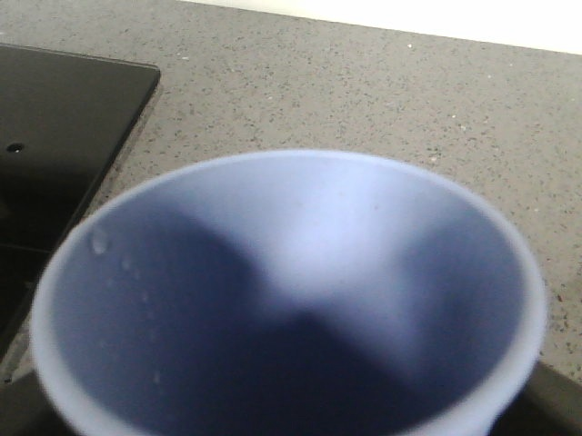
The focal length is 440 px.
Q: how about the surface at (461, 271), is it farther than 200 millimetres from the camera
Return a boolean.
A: false
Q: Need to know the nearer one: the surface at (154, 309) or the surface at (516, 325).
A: the surface at (516, 325)
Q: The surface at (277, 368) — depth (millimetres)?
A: around 118 millimetres
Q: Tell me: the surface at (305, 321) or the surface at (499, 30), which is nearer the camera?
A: the surface at (305, 321)
